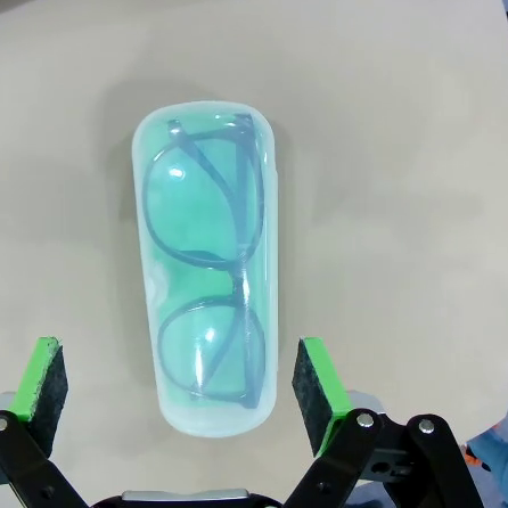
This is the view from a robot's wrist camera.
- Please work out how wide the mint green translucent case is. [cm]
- Roughly 6.1 centimetres.
